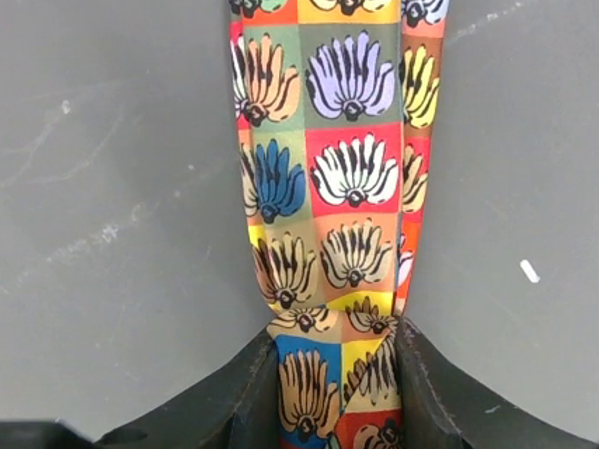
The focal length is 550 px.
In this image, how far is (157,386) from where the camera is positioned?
0.16 m

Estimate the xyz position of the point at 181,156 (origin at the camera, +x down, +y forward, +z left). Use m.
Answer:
(-0.016, 0.132, 0.027)

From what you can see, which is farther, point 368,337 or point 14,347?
point 14,347

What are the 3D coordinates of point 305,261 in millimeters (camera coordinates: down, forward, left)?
(9, 129, -1)

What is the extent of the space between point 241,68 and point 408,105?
3.8cm

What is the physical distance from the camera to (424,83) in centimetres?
12.3

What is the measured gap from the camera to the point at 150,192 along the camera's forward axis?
13.5cm

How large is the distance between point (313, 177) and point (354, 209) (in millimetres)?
12

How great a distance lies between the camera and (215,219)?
0.14m

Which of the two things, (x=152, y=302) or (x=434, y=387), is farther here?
(x=152, y=302)

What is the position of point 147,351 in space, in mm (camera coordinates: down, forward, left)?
(35, 151, 41)

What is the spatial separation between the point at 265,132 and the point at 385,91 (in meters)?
0.03

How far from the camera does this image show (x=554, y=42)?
0.12m

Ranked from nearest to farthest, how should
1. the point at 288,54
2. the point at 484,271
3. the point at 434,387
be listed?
the point at 434,387 → the point at 288,54 → the point at 484,271

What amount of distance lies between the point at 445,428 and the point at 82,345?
0.11 m

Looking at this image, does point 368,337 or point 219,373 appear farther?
point 368,337

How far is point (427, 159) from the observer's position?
0.13 meters

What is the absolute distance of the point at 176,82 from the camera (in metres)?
0.13

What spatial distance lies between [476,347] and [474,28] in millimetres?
85

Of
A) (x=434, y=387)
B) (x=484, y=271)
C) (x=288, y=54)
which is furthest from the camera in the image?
(x=484, y=271)

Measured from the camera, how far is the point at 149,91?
4.98 inches

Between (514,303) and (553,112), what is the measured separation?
52 mm

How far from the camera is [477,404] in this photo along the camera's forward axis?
0.276 ft
